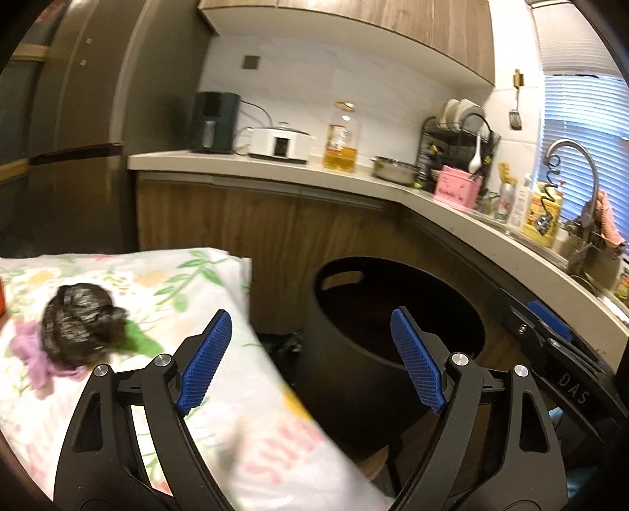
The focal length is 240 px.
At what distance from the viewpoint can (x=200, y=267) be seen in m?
0.385

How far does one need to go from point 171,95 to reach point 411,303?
1.158 meters

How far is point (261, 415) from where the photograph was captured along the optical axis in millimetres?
173

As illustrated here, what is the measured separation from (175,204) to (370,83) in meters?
1.162

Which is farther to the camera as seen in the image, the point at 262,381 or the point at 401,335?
the point at 262,381

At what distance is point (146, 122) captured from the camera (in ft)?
2.130

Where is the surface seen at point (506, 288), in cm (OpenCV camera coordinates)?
(35.1, 6.8, 32.2)

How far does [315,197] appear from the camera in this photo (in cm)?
76.2

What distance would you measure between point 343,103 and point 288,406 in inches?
44.34

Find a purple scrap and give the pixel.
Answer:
(32, 350)

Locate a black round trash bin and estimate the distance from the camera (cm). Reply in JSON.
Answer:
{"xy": [354, 354], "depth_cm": 17.6}

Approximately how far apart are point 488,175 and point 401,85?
0.701 meters

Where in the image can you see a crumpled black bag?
[75,326]

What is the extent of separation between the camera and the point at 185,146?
1053 millimetres

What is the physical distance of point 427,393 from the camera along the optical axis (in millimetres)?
66

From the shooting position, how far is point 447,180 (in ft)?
2.376

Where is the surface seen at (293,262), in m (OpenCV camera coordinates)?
(-0.066, 0.042, 0.847)

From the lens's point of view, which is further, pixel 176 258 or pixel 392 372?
pixel 176 258

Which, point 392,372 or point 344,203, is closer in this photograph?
point 392,372

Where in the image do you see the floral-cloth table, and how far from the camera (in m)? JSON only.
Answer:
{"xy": [220, 432], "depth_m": 0.143}

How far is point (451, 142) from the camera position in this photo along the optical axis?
3.624 ft
